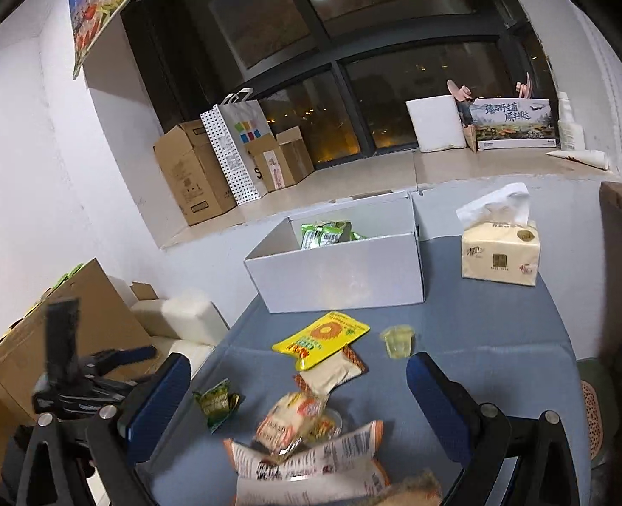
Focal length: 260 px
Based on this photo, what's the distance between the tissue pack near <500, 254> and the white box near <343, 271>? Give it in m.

approx 0.247 m

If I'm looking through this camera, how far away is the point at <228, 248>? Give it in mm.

I'd estimate 744 mm.

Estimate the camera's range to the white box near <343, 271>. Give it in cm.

Roughly 38.6 cm.

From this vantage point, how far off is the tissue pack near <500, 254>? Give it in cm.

It's roughly 31.4 cm from the lens.

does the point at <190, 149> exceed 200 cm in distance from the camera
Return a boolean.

False

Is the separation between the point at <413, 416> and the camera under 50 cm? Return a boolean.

True

